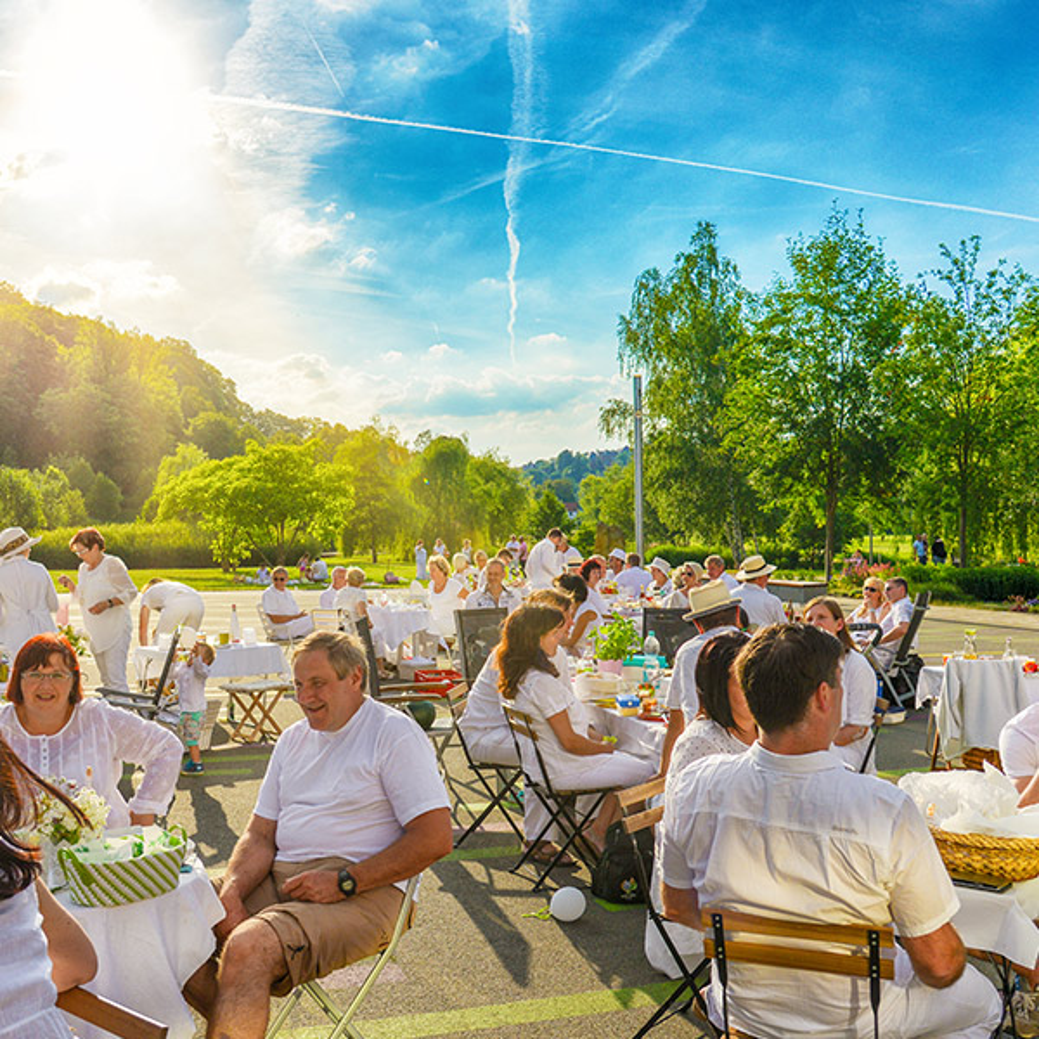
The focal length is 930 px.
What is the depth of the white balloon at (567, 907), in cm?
469.1
